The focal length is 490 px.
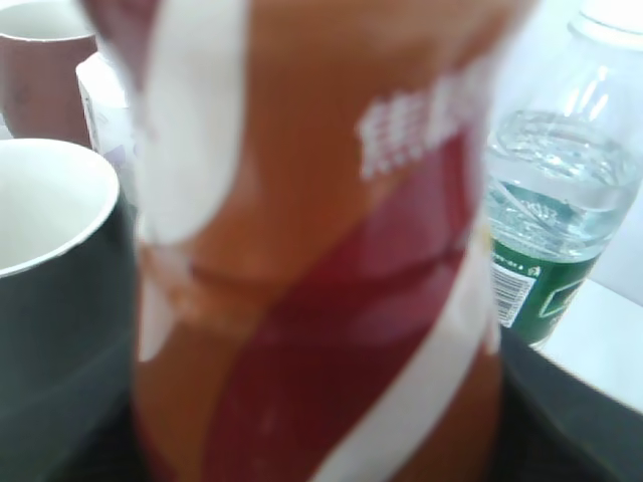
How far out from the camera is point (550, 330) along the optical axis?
0.717 ft

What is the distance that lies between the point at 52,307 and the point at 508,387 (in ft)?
0.45

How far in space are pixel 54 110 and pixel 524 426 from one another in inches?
11.93

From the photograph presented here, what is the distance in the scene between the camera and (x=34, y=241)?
21.1 centimetres

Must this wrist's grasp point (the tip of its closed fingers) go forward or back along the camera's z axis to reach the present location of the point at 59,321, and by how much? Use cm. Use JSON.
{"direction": "forward", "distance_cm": 3.7}

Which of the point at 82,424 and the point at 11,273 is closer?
the point at 82,424

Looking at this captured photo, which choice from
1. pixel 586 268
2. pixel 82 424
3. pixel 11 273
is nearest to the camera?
pixel 82 424

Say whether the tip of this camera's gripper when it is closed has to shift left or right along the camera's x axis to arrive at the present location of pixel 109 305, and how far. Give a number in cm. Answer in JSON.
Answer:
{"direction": "left", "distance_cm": 7.4}

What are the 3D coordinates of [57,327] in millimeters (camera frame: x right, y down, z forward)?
(-84, 33, 158)

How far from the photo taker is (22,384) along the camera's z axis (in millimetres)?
161

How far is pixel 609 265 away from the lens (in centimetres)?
27.5

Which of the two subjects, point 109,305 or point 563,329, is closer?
point 109,305

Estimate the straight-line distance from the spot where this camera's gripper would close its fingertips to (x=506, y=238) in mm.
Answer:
102

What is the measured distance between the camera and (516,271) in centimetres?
19.5

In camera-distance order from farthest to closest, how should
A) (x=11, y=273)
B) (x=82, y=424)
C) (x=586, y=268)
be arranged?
(x=586, y=268)
(x=11, y=273)
(x=82, y=424)

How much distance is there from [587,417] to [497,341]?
0.079 feet

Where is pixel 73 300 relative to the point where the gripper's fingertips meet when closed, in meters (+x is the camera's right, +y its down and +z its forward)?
(-0.079, 0.000, 0.038)

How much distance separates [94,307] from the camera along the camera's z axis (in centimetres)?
16.7

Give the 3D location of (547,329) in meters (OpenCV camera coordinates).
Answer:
(0.097, 0.047, 0.216)

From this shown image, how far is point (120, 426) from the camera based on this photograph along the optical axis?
68 mm

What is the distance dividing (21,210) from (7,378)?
0.08m

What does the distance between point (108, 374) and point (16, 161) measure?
15.6 cm

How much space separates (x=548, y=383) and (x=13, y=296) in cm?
14.1

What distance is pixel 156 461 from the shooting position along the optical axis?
0.245 feet

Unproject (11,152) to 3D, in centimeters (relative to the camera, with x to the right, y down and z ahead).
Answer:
(-12.5, -2.8, 19.8)

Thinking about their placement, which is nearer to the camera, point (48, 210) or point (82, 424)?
point (82, 424)

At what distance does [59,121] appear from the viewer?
292 mm
